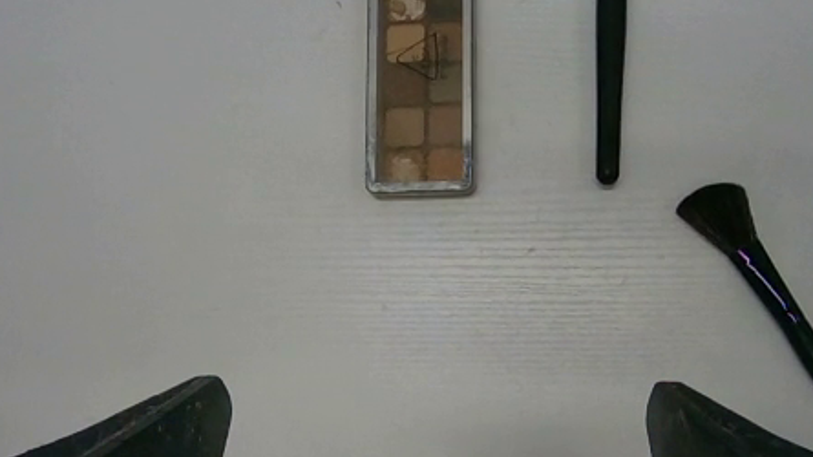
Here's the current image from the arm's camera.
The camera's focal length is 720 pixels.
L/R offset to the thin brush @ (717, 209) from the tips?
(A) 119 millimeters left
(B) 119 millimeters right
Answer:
B
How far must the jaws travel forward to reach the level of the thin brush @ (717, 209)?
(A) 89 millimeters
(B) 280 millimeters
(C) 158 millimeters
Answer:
C
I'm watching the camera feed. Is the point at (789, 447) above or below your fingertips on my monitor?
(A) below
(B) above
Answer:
A
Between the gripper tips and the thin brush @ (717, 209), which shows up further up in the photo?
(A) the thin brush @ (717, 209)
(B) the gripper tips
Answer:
A
